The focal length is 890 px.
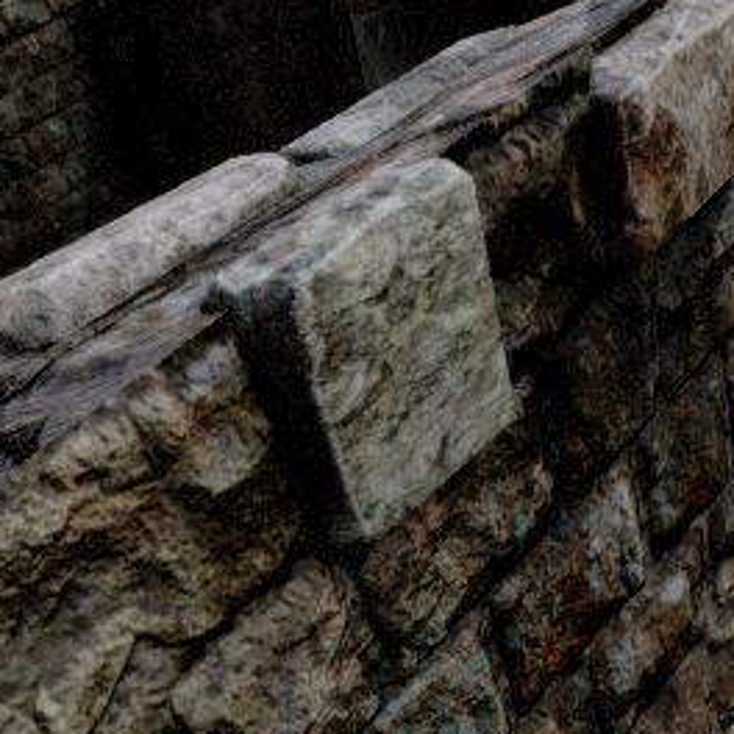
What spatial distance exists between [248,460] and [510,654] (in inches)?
36.2

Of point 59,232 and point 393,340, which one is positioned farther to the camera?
point 59,232

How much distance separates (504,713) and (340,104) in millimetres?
8449

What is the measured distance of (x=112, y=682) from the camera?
1.17m

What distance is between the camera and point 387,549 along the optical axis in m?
1.55

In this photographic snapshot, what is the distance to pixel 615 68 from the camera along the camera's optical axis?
1.74 metres

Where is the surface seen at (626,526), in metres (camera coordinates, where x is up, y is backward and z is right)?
(-0.40, -2.18, 0.62)

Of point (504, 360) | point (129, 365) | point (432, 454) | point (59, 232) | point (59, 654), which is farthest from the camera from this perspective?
point (59, 232)

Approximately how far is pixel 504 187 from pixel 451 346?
0.33 meters

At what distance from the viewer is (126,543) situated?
116 cm

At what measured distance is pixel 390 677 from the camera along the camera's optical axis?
161 cm

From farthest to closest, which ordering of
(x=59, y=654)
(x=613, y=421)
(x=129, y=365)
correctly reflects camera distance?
(x=613, y=421) → (x=129, y=365) → (x=59, y=654)

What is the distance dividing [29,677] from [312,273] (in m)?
0.66

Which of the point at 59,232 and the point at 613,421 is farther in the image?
the point at 59,232

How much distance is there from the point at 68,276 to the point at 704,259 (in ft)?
4.70

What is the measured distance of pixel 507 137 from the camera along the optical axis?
1.62 metres

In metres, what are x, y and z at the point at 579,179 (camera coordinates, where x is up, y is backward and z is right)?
(0.32, -1.79, 0.38)

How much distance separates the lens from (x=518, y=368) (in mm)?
1743

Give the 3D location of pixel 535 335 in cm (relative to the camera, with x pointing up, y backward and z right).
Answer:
(4, -177, 31)

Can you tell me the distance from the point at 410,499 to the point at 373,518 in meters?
0.08

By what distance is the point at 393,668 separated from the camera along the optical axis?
1.61 m

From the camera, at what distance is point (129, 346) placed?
1.34 metres

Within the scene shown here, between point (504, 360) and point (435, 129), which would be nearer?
point (504, 360)
